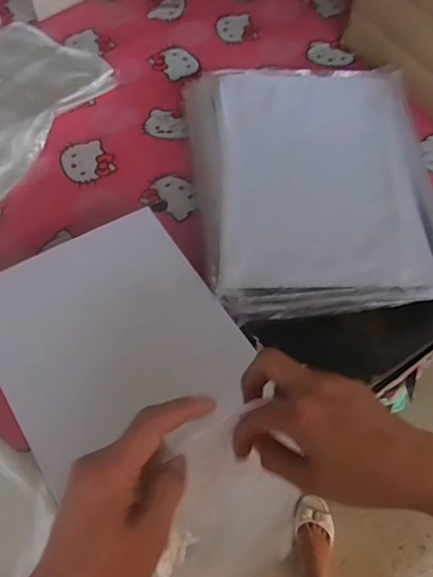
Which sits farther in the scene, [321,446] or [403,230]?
[403,230]

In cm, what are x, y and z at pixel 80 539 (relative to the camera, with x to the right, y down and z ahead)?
(-7.1, 13.1, 26.1)

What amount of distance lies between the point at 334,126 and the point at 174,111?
26.0 centimetres

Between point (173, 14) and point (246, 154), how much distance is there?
0.429 meters

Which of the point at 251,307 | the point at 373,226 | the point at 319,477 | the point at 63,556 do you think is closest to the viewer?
the point at 63,556

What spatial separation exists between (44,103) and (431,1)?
58.4cm

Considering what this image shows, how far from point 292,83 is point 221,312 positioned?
1.310 ft

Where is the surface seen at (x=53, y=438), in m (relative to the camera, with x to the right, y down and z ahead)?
(-0.168, 0.155, 0.522)

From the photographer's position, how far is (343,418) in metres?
0.318

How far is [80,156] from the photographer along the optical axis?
783 mm

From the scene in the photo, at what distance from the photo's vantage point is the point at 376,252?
662mm

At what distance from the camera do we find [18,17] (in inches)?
38.34

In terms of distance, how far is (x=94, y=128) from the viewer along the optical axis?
812 millimetres

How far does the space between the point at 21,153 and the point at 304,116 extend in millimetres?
412

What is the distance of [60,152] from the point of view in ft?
2.567

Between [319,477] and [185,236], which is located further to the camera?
[185,236]

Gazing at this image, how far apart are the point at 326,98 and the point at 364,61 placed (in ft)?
0.678

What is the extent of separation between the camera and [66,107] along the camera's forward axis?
0.820 m

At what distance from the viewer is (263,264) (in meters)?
0.636

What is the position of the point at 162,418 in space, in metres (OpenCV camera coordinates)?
(-0.032, 0.077, 0.298)

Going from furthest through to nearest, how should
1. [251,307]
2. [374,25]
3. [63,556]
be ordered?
[374,25] > [251,307] > [63,556]

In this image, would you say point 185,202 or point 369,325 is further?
point 185,202

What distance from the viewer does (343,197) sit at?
0.701 metres
